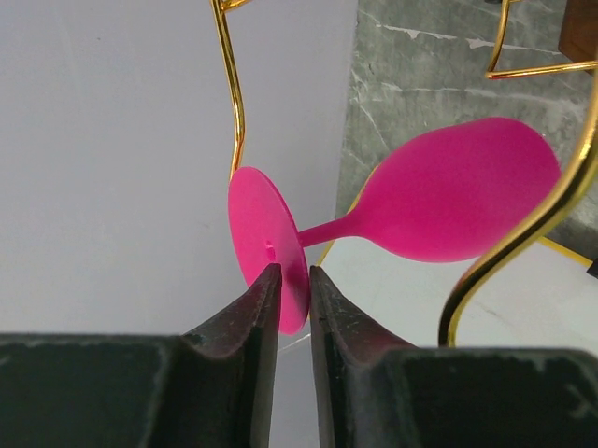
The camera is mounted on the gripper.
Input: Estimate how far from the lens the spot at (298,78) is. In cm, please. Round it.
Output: About 43 cm.
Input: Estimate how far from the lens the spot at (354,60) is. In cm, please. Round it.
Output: About 45 cm.
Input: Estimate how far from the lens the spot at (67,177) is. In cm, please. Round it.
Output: About 35 cm.
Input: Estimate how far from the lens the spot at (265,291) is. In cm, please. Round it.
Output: About 11 cm.
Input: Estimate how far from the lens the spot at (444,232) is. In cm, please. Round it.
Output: About 17 cm.
